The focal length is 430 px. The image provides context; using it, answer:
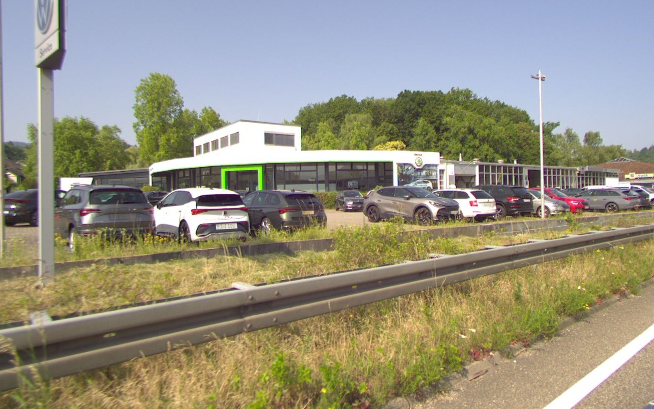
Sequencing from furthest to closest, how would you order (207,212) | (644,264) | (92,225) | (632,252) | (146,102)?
(146,102), (207,212), (92,225), (632,252), (644,264)

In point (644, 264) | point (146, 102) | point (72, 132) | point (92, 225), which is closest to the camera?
point (644, 264)

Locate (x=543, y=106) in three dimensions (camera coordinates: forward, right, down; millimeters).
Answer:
(18430, 9211, -4023)

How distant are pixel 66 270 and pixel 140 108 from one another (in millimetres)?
63295

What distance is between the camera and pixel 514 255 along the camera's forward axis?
5.72m

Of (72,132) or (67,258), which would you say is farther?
(72,132)

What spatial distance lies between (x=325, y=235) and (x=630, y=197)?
23.2 meters

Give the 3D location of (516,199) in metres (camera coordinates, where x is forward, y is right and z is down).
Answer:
(20.03, 8.73, -0.24)

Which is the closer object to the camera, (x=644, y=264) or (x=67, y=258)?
(x=644, y=264)

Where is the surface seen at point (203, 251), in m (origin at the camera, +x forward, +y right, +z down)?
(9.17, -2.64, 0.97)

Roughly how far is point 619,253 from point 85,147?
6399 cm

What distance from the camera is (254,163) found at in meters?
43.5

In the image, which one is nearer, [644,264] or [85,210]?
[644,264]

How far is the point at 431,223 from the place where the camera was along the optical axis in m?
15.0

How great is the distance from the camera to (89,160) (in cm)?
6133

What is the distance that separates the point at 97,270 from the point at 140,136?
64.8 meters

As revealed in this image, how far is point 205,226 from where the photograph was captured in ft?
35.8

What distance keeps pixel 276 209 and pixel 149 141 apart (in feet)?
192

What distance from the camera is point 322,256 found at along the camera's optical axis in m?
10.1

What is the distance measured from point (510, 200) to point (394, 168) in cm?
1769

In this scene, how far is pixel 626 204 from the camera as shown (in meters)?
26.0

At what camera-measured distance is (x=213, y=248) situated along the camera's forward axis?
9299 mm

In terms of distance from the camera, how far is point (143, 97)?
68739 millimetres
